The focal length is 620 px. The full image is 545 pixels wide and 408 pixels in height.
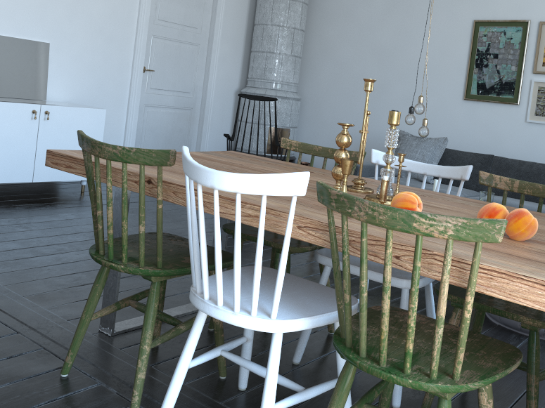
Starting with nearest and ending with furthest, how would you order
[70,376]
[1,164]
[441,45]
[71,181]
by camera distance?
[70,376] → [1,164] → [71,181] → [441,45]

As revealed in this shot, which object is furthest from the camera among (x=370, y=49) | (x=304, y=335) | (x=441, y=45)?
(x=370, y=49)

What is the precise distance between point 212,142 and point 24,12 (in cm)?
262

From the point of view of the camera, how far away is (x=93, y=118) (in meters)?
5.24

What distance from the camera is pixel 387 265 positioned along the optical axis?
4.50 ft

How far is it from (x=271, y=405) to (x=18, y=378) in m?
0.95

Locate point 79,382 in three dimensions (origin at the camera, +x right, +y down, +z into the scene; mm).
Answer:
(-636, 581, 2180)

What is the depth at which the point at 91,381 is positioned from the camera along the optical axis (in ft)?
7.19

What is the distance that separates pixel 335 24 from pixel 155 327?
535 centimetres

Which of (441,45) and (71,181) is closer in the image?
(71,181)

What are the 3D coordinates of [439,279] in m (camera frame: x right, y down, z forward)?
(0.37, 0.17, 1.39)

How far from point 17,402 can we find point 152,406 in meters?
0.40

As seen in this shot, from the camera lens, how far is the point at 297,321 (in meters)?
1.69

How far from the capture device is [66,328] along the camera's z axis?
2.59m

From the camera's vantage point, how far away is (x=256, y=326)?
1667mm

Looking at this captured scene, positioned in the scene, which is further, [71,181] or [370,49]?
[370,49]

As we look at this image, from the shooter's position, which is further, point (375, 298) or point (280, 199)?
point (375, 298)

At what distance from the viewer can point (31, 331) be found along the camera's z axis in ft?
8.28

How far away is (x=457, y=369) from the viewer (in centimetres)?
140

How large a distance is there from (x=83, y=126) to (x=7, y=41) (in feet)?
3.06

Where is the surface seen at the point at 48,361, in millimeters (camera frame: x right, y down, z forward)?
(-782, 542, 2305)

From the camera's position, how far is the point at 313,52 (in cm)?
726

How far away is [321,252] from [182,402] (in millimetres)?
725
